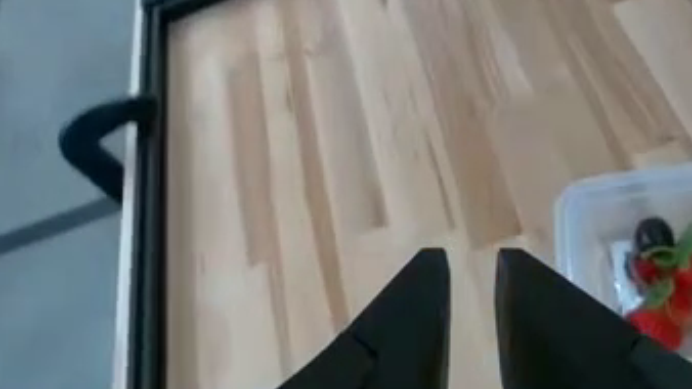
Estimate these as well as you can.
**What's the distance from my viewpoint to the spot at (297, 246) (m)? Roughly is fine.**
It's about 0.52 metres away.

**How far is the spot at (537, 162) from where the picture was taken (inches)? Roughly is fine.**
About 19 inches.

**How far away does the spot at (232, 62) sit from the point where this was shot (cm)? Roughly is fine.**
Looks like 66 centimetres.

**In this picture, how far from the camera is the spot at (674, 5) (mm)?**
Close to 498 millimetres.

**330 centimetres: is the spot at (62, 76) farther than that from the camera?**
no

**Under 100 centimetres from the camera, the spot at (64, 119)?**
no

